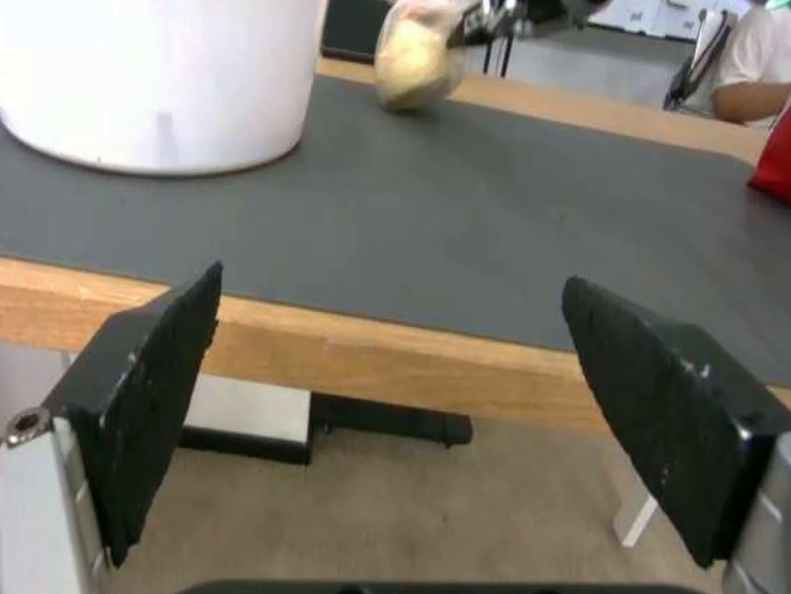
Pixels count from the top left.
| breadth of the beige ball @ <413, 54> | 6.8 cm |
